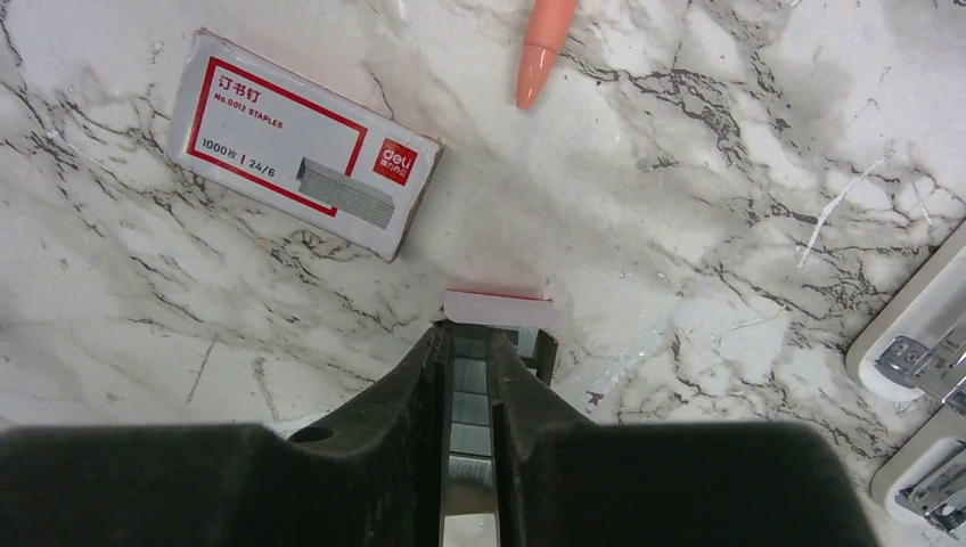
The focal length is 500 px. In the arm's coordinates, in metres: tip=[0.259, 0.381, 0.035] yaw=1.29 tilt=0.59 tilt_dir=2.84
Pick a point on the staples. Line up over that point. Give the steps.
Staples: at (468, 415)
Where the gripper would land: (469, 327)
Gap right in the image ~ -0.001 m
Gap up in the image ~ -0.026 m
Image right, in the arm's axes = (cos(yaw), sin(yaw)) = (cos(1.29), sin(1.29)) = (0.277, 0.961)
Image up, in the arm's axes = (-sin(yaw), cos(yaw)) = (-0.961, 0.277)
Move = gap right * image right + gap up * image up = -0.001 * (0.277, 0.961) + (-0.026) * (-0.961, 0.277) = (0.025, -0.008) m
Goal = tip + move = (0.259, 0.381) + (0.025, -0.008) = (0.284, 0.373) m
Distance to move = sqrt(0.025**2 + (-0.008)**2) = 0.026 m
Lined up to begin with (within 0.02 m)? 0.026 >= 0.02, so no
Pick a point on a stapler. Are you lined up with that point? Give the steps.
Stapler: at (919, 334)
Where the gripper would land: (469, 327)
Gap right in the image ~ 0.146 m
Gap up in the image ~ -0.005 m
Image right, in the arm's axes = (cos(yaw), sin(yaw)) = (cos(1.29), sin(1.29)) = (0.277, 0.961)
Image up, in the arm's axes = (-sin(yaw), cos(yaw)) = (-0.961, 0.277)
Move = gap right * image right + gap up * image up = 0.146 * (0.277, 0.961) + (-0.005) * (-0.961, 0.277) = (0.045, 0.139) m
Goal = tip + move = (0.259, 0.381) + (0.045, 0.139) = (0.304, 0.520) m
Distance to move = sqrt(0.045**2 + 0.139**2) = 0.146 m
Lined up (within 0.02 m)? 0.146 >= 0.02, so no
